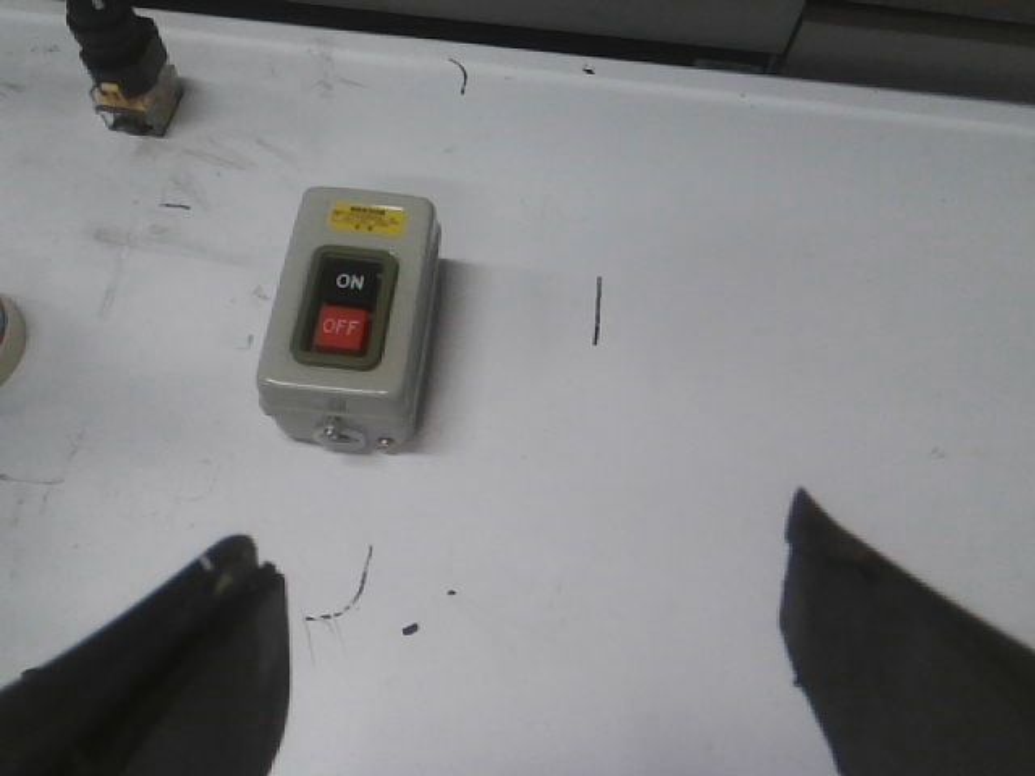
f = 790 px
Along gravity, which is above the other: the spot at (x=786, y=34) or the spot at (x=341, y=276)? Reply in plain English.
Of the spot at (x=786, y=34) and the spot at (x=341, y=276), the spot at (x=341, y=276) is higher.
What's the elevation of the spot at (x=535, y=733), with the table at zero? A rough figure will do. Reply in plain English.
Measured up from the table, the spot at (x=535, y=733) is at 0 cm.
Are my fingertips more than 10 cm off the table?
Yep.
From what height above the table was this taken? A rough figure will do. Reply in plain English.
The lens's height over the table is 31 cm.
